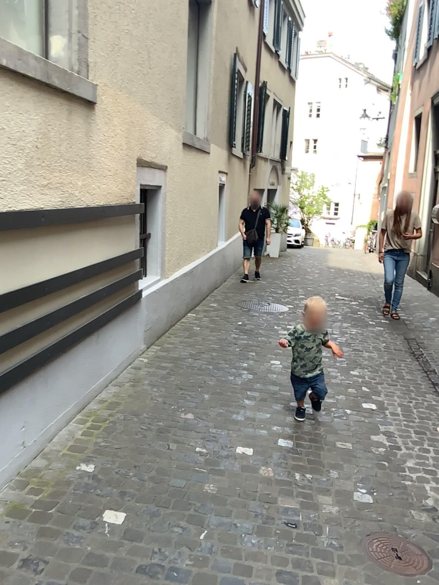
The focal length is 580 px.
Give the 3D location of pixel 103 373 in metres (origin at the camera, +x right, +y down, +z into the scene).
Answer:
(-0.78, 0.55, 3.92)

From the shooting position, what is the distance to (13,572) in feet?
6.84

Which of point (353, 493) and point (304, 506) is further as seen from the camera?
point (353, 493)

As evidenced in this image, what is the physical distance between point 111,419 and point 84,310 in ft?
2.26

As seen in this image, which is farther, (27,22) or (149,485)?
(27,22)

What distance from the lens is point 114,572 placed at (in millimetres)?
2163

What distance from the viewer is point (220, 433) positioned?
353 cm

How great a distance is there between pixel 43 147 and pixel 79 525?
1.79 meters

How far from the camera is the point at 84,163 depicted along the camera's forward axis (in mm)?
3447

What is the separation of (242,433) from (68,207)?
1699 mm

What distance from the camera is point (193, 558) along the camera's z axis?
7.53 feet

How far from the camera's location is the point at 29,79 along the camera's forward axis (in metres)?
2.68

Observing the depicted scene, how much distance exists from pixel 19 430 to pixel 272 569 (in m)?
1.31

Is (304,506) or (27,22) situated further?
(27,22)

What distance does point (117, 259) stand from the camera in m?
4.18

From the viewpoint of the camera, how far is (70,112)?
3200 millimetres

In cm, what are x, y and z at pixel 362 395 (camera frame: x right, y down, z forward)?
(111, 80, 450)

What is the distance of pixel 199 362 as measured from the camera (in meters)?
4.96

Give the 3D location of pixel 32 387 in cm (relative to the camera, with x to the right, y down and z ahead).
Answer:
(-92, 47, 288)

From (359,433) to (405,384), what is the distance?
125 cm

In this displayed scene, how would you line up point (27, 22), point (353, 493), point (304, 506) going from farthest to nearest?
point (27, 22) > point (353, 493) > point (304, 506)

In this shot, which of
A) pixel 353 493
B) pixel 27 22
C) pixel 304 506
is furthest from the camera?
pixel 27 22

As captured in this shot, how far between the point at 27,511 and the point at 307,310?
2089mm
